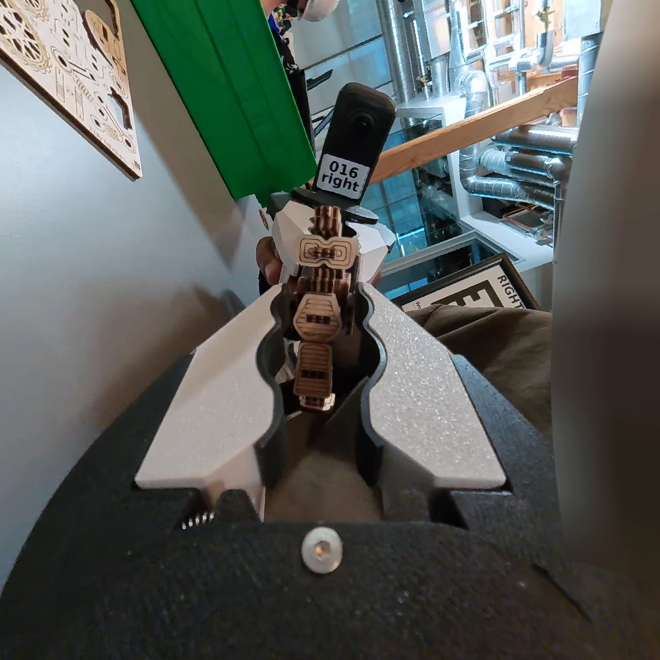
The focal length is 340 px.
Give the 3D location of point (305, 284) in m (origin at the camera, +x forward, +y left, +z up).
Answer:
(0.136, 0.010, 0.019)

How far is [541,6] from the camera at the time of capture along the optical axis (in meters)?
2.23

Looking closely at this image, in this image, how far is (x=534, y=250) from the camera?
3.30m

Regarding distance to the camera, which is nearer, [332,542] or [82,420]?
[332,542]

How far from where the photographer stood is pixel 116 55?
21.1cm

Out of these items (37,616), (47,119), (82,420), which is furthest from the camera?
(47,119)

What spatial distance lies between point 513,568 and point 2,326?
0.428 ft

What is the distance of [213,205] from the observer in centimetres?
30.9

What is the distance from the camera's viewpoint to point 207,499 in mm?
64

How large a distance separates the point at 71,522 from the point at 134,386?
0.09 m

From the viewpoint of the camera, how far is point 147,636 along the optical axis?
0.04 meters

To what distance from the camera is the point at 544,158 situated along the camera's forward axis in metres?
2.56

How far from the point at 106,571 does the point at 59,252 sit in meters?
0.11

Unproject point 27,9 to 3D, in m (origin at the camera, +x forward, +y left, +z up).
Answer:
(0.143, 0.132, 0.140)

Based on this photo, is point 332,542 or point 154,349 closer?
point 332,542

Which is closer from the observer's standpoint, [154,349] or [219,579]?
[219,579]

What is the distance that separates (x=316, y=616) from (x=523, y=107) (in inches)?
133.08

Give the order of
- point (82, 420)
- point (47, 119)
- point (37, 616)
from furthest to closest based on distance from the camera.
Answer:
point (47, 119) → point (82, 420) → point (37, 616)

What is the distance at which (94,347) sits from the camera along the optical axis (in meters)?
0.12

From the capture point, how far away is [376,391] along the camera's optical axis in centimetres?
8.3

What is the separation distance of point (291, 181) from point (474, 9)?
4.95 meters

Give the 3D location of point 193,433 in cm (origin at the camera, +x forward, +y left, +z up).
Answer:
(7.2, 2.9, -2.2)

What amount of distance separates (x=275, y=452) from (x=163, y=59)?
38.4 centimetres
